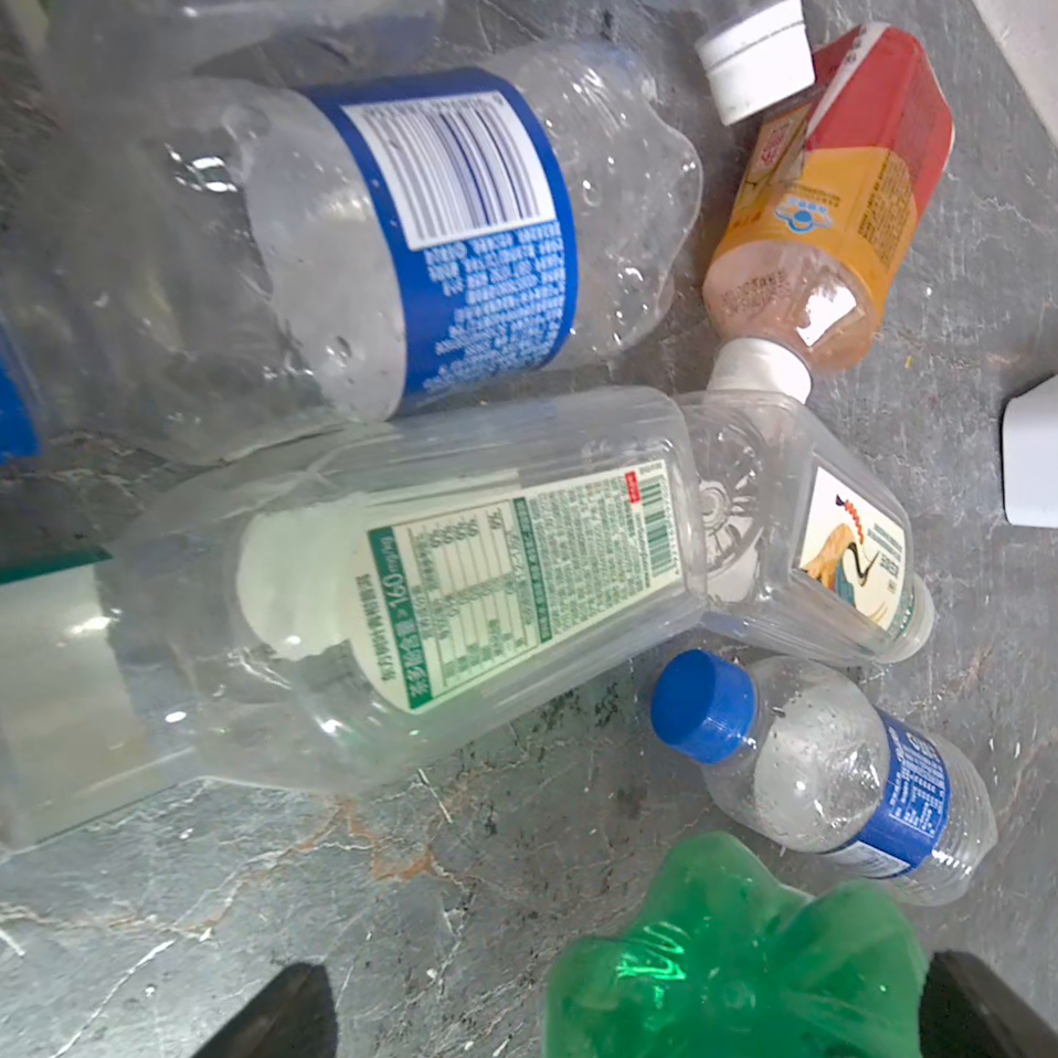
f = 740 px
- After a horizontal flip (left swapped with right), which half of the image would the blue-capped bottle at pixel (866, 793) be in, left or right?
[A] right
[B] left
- B
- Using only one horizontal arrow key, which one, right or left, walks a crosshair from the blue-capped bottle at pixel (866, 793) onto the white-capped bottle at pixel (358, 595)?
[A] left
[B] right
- A
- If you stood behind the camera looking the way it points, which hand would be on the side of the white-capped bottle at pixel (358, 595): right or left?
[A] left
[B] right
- A
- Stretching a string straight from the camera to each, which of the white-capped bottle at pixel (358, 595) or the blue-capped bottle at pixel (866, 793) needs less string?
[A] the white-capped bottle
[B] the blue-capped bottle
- A
